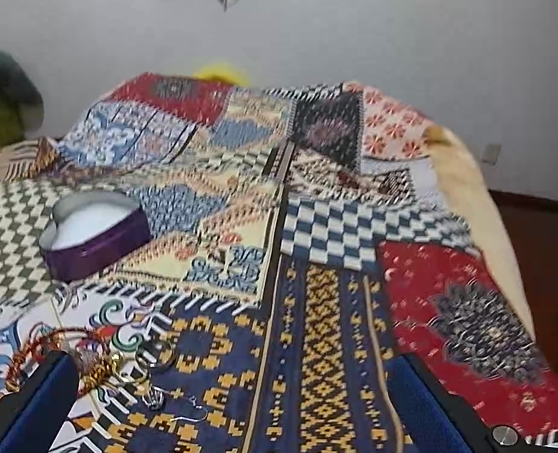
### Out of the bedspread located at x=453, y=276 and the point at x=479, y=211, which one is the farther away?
The point at x=479, y=211.

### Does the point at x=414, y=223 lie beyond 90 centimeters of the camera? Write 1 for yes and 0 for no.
0

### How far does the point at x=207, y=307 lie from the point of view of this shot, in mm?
Approximately 227 millimeters.

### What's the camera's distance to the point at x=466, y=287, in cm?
Approximately 29.5 centimeters.

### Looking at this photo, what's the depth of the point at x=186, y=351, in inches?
Approximately 7.6 inches.

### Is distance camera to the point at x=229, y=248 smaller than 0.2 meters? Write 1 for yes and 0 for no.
0

